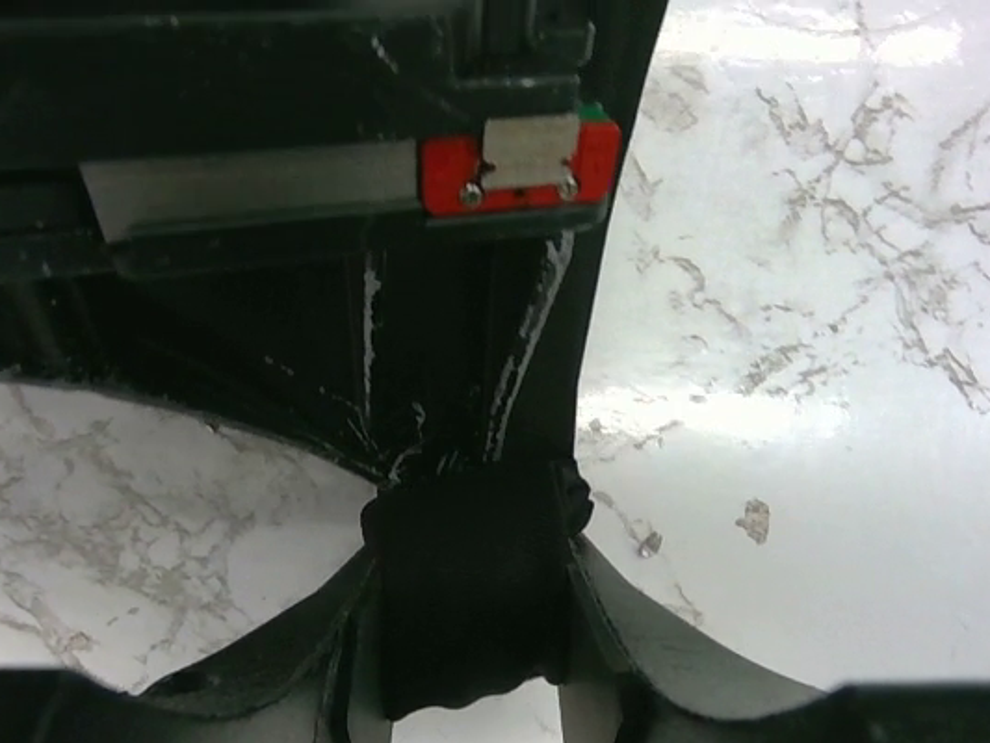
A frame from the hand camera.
**How long is a straight line from the fingertips to the small coil at <470, 576>? [centimetres] Number only.**
2.3

